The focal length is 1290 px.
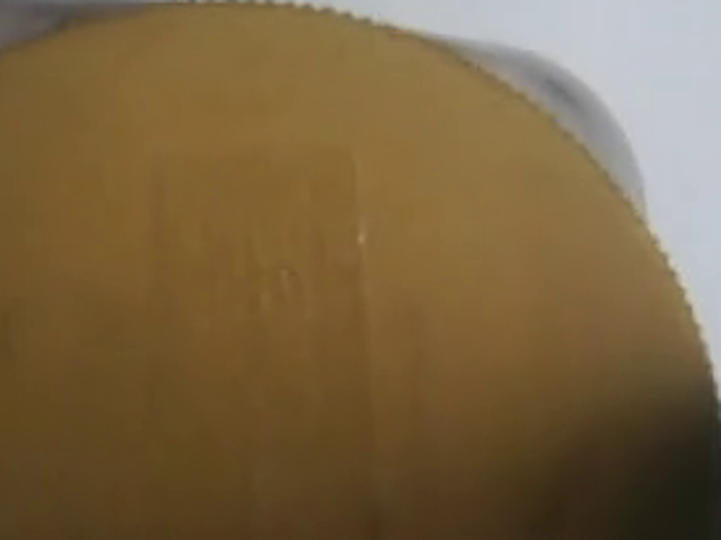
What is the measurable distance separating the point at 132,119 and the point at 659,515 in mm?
60

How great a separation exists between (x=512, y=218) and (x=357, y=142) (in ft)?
0.052

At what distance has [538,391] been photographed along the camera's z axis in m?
0.122

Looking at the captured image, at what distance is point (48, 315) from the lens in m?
0.114

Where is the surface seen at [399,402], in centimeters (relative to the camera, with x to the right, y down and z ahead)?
(0.3, 1.2, 12.0)

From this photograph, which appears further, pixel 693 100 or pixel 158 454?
pixel 693 100

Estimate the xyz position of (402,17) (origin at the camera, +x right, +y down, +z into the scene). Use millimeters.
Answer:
(9, -55, 278)

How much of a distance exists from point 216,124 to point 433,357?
2.9 centimetres

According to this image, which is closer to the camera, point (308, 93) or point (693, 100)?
point (308, 93)

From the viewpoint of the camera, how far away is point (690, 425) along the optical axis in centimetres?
12.5

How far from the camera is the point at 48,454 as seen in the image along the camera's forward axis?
0.115m

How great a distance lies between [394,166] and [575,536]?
0.037 meters

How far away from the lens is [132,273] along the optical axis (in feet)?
0.378

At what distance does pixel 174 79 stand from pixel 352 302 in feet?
0.085

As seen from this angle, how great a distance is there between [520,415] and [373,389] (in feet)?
0.045

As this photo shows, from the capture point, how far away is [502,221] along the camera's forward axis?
0.120m

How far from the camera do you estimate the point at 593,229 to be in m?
0.122

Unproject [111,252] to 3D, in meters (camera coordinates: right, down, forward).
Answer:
(-0.022, -0.001, 0.115)

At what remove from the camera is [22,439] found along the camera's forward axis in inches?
4.50

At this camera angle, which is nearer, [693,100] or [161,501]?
[161,501]

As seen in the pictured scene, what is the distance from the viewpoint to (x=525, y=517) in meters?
0.122
